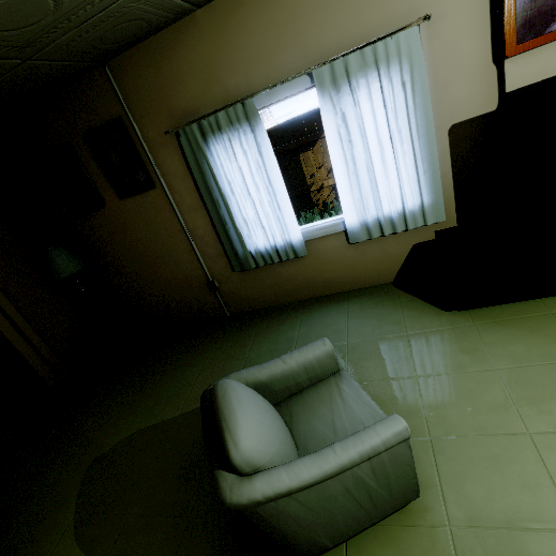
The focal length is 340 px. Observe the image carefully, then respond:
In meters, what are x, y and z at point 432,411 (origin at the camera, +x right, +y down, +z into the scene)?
(0.99, 0.87, 2.20)

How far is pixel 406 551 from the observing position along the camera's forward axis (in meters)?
1.59

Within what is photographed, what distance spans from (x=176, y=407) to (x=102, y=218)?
7.66 feet

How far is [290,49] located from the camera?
2.86 m

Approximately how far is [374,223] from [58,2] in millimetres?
2738

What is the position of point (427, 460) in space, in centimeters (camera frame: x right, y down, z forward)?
(86, 105, 194)

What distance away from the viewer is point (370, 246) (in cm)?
355

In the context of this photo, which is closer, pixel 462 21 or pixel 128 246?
pixel 462 21

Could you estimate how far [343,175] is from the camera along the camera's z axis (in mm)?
3197

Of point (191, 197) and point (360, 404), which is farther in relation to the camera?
point (191, 197)

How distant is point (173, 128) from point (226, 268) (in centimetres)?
152

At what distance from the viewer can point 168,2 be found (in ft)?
8.03

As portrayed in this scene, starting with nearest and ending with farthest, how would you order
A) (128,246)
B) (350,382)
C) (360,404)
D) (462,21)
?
1. (360,404)
2. (350,382)
3. (462,21)
4. (128,246)

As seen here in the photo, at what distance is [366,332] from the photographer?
10.2 feet

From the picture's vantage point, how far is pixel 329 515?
1510 mm

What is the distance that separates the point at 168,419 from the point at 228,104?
2.82m

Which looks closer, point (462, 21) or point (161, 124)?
point (462, 21)

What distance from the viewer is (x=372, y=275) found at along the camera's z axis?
3.70 m

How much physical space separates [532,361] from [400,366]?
82 centimetres

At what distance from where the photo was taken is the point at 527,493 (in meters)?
1.65

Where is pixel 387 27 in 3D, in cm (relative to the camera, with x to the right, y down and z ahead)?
(80, -185, 270)

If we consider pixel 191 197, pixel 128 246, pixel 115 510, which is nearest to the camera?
pixel 115 510

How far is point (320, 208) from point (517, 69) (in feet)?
19.1
